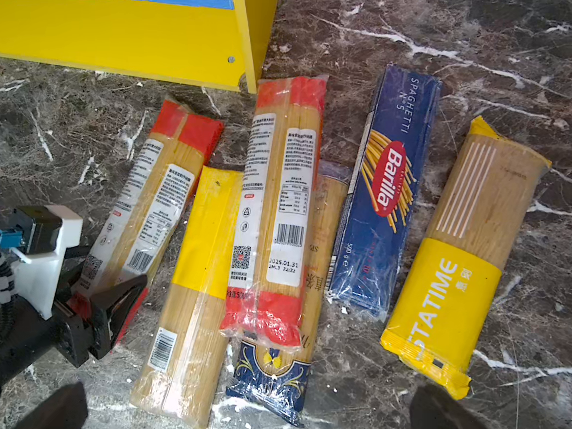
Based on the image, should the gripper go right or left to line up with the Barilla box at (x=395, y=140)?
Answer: Right.
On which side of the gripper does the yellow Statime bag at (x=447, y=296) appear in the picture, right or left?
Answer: Right.
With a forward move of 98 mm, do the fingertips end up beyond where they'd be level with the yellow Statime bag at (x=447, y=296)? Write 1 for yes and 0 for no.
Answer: 0
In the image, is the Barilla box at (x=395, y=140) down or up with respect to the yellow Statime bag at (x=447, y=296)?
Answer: Up.
